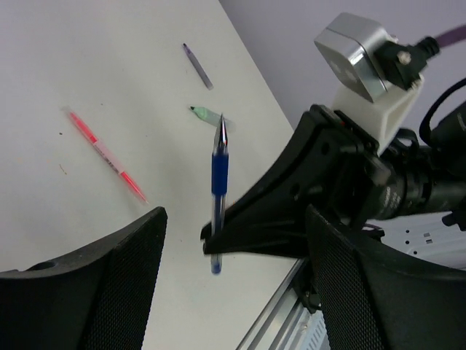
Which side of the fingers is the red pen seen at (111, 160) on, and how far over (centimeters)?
15.6 cm to the left
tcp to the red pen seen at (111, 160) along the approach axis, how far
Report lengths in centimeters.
16.2 cm
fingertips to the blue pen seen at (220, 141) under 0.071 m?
yes
